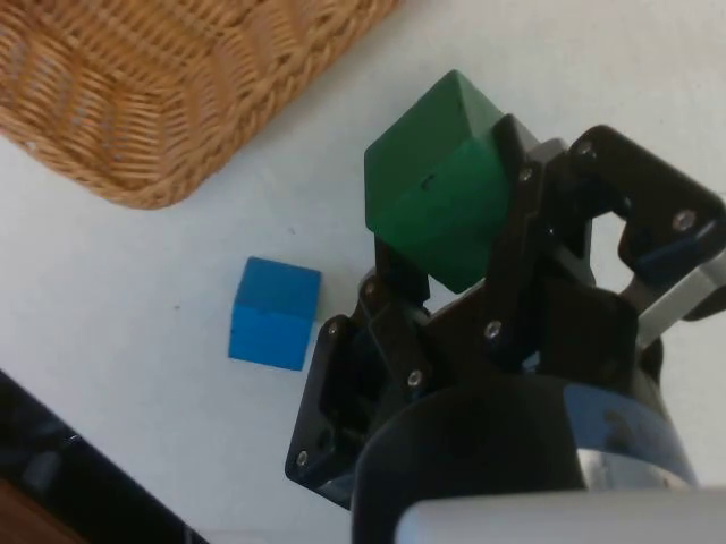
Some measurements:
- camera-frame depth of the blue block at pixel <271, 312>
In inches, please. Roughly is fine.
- 17 in
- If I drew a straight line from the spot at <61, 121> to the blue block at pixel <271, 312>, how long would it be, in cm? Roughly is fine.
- 15 cm
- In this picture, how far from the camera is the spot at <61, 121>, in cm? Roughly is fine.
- 35 cm
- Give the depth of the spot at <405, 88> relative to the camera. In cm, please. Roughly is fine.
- 37 cm
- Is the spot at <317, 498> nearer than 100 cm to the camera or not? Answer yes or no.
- yes
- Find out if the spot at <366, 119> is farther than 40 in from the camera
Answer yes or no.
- no
